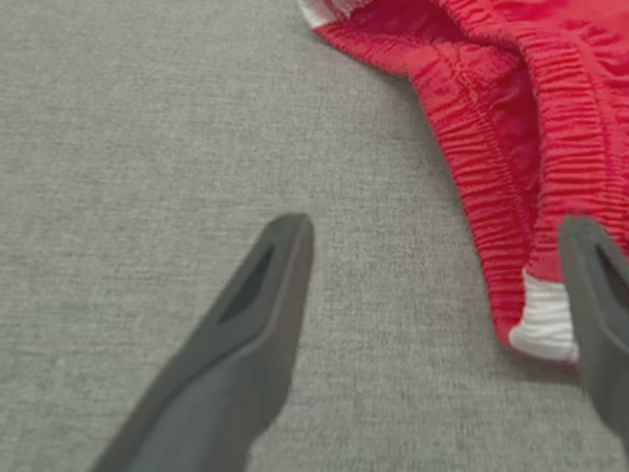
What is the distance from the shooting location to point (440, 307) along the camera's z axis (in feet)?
0.561

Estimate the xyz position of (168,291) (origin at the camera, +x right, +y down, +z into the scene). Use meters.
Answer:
(-0.036, 0.014, 0.179)

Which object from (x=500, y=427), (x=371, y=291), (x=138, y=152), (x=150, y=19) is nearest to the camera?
(x=500, y=427)

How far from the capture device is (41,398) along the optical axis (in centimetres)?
16.1

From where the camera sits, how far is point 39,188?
20.6cm

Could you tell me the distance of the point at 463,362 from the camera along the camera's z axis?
0.160m

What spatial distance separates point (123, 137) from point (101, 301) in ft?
0.211

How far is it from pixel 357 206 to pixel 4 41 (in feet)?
0.517

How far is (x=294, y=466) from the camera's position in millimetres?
147

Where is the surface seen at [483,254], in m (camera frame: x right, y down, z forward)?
(0.046, 0.005, 0.176)

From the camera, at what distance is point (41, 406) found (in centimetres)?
16.0

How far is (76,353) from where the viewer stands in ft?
0.551

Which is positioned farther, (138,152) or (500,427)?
(138,152)

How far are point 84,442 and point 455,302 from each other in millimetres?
90

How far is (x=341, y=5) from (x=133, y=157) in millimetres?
106

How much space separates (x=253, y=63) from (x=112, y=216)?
3.46 inches

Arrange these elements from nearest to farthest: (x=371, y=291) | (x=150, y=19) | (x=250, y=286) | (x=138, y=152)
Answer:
(x=250, y=286), (x=371, y=291), (x=138, y=152), (x=150, y=19)

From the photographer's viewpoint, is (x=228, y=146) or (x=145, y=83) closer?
(x=228, y=146)

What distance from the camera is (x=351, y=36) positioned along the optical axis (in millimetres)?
255

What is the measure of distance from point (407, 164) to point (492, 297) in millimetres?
59

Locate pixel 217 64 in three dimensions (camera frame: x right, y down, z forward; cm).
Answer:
(-3.5, -6.4, 25.3)

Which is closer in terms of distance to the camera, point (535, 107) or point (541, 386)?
point (541, 386)

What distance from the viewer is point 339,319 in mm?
170
